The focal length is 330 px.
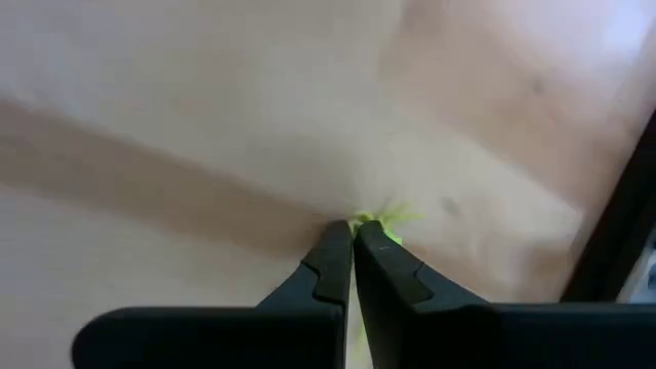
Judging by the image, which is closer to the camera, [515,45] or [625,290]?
[515,45]

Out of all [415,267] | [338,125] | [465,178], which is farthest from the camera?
[465,178]

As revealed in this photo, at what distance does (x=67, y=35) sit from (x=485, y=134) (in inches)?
5.16

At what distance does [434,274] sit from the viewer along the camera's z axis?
0.230 feet

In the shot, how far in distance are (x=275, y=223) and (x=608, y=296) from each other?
0.546ft

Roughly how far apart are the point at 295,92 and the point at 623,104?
6.22 inches

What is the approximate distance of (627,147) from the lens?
0.16 m

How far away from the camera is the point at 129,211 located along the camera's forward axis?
0.287 ft

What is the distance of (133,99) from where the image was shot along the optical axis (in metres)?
0.08

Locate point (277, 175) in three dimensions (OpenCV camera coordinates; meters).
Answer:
(-0.015, -0.002, 0.100)

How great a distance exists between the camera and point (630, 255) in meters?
0.16

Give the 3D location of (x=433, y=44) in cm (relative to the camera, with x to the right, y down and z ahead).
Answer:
(3.5, -4.6, 10.9)

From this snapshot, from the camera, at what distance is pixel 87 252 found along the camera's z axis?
0.282 feet

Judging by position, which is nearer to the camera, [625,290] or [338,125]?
[338,125]

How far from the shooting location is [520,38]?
4.81 inches

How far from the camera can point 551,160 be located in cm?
14.3

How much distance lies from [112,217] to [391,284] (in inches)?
2.86
